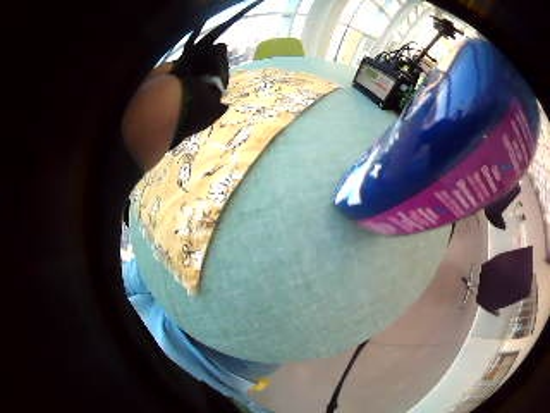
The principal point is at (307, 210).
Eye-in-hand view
Input: What's the range from the camera to point (x=330, y=291) (cm)? No need to be exact.
Output: 13
Input: In this image, which is closer: point (x=287, y=141) or point (x=263, y=243)?
Output: point (x=263, y=243)
Input: Which is closer to where the photo was taken from, point (x=387, y=252) or point (x=341, y=152)?
Output: point (x=387, y=252)
